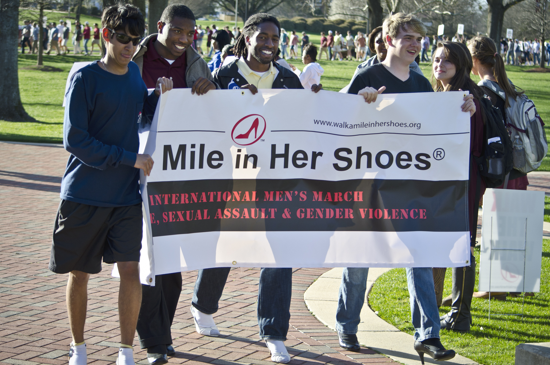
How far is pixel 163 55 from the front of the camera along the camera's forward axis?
4.03 metres

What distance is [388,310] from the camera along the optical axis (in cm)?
511

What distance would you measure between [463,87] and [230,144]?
184 centimetres

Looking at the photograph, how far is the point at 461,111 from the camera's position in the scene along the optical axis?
4148mm

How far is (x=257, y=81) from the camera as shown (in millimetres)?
4185

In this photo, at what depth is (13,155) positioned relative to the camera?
527 inches

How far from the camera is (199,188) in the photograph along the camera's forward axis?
3.90 m

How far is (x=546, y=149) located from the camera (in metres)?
5.24

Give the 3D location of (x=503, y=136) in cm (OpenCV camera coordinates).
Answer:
(166, -34, 454)

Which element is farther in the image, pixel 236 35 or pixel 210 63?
pixel 236 35

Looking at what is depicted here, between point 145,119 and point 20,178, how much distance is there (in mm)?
8019

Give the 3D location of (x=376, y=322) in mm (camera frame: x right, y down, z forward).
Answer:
(785, 1082, 4811)

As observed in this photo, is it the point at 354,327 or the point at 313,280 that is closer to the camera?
the point at 354,327

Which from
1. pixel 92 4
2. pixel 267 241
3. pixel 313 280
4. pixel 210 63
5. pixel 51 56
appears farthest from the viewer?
pixel 92 4

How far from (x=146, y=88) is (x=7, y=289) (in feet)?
8.56

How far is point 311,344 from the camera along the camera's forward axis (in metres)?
4.34

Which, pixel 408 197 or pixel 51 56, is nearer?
pixel 408 197

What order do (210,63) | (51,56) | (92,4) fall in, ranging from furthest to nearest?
(92,4)
(51,56)
(210,63)

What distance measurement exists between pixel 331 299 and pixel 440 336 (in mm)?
1140

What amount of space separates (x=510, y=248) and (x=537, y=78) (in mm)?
35813

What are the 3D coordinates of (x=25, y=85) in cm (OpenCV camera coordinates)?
(-1153, -448, 2901)

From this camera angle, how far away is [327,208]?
4051mm

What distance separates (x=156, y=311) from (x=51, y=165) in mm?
9470
